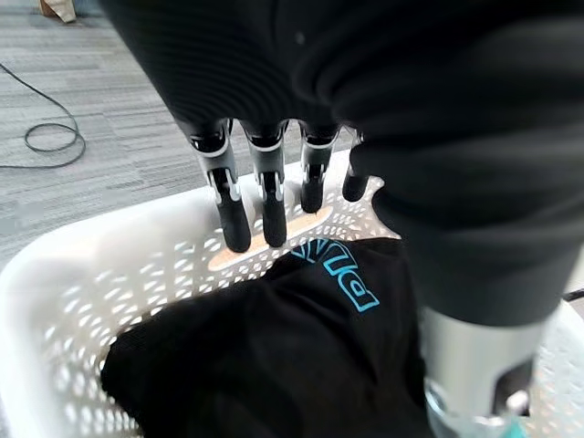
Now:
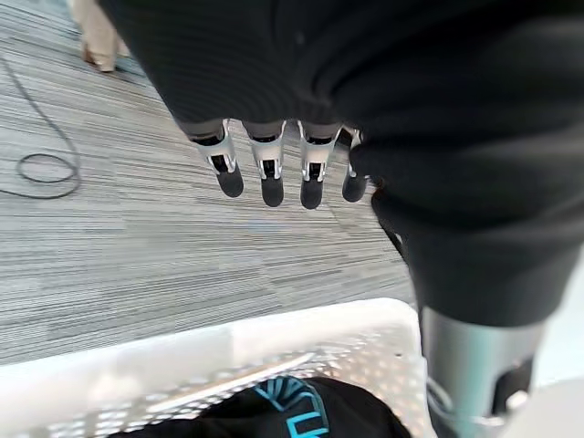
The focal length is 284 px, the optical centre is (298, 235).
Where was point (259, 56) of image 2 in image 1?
on the gripper
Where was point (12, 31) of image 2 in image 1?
out of view
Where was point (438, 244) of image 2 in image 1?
on the gripper
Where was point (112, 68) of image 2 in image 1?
[75, 18]
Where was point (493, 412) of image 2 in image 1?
on the gripper
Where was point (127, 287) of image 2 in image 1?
hidden
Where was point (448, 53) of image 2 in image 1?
on the gripper
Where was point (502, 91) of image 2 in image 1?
on the gripper
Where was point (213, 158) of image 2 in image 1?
on the gripper
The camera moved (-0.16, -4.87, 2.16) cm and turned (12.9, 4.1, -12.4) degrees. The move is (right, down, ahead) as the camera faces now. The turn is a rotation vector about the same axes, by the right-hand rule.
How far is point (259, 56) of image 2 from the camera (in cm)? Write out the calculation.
Match in image 1: it moves with the camera, so can't triangulate
Depth by eye ~ 6.0 cm
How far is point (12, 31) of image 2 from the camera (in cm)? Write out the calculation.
Match in image 1: out of view, so can't triangulate
Depth by eye ~ 76.4 cm
